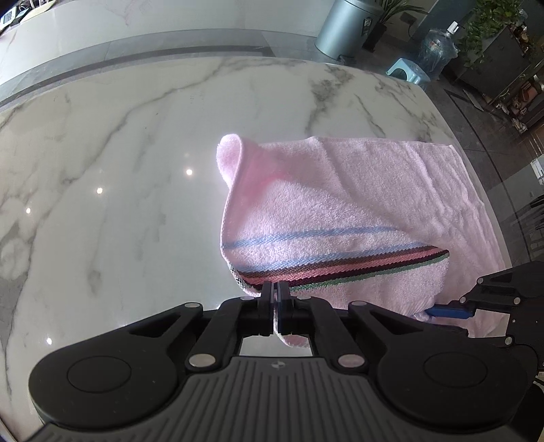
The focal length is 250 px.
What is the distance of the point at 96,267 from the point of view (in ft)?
0.532

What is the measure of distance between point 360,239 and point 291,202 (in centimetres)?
6.6

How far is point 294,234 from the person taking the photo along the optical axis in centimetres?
19.6

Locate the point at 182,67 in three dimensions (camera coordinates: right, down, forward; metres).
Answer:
(-0.120, -0.206, 0.265)

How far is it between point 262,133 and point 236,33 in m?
1.098

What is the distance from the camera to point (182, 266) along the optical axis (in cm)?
18.4

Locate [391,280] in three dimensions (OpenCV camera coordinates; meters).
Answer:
(0.103, 0.047, 0.204)

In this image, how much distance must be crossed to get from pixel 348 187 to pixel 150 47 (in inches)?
42.87

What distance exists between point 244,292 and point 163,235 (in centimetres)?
7.9

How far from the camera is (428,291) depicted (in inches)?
8.24

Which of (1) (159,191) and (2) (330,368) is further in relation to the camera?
(1) (159,191)

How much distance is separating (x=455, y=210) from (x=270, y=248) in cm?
28.7

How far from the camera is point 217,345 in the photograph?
0.219 ft

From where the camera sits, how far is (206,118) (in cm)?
24.3

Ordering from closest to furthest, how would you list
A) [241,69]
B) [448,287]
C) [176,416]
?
1. [176,416]
2. [448,287]
3. [241,69]

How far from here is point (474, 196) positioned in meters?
0.335

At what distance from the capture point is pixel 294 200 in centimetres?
20.4

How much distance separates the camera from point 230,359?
0.211ft

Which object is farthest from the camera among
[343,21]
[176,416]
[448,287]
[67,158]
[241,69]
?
[343,21]

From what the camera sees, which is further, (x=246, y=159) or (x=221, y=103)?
(x=221, y=103)

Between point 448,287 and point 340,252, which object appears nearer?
point 340,252

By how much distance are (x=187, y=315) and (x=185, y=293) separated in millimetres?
102

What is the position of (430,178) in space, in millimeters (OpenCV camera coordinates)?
(218, -68, 303)
